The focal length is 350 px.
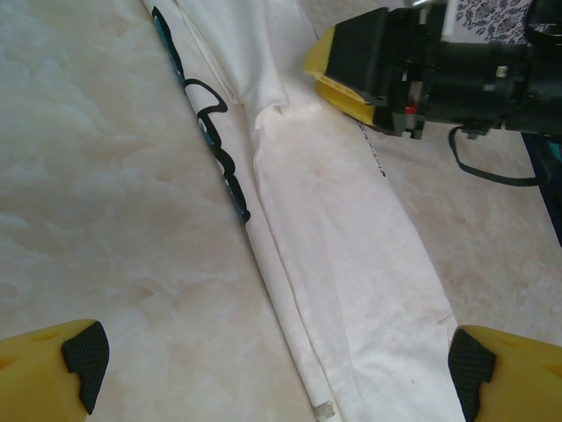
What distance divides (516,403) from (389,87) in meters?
0.211

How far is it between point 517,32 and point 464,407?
70.0 cm

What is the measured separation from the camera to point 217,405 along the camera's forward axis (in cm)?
20.4

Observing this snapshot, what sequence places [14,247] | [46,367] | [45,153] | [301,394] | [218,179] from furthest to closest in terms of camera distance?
1. [218,179]
2. [301,394]
3. [45,153]
4. [14,247]
5. [46,367]

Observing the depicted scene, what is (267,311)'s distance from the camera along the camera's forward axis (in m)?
0.243

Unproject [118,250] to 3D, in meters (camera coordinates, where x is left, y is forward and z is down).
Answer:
(0.095, 0.210, 0.022)

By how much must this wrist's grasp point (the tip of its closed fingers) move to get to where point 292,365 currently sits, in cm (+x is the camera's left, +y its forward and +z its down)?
(-1.1, 14.4, 7.0)

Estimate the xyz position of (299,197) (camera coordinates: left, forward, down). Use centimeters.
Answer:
(-2.1, 29.6, -1.4)

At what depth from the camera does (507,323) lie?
0.373 m

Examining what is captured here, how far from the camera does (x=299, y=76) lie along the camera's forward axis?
339 mm

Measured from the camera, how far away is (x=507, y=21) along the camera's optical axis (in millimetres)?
555

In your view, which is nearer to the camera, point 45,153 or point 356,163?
point 45,153

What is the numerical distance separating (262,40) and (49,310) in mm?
258

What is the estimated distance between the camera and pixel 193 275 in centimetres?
22.7

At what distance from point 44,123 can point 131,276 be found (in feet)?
0.368

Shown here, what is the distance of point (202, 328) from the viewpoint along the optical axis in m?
0.217

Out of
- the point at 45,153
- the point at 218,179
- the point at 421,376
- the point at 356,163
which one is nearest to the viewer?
the point at 45,153

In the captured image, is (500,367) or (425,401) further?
(425,401)

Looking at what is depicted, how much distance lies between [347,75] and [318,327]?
0.603ft

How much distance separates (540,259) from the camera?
464 mm

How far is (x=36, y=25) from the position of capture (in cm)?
23.8

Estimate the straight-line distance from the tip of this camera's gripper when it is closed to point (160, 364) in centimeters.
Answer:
13.4

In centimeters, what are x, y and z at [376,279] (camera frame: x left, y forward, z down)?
(-8.9, 30.3, 5.7)

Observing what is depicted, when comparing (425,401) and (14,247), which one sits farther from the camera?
(425,401)

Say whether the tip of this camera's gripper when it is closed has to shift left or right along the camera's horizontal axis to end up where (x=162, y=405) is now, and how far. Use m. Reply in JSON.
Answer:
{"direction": "left", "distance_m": 0.063}

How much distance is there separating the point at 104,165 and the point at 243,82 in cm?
13.9

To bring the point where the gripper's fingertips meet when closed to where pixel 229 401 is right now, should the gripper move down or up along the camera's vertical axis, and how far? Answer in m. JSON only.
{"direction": "down", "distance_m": 0.079}
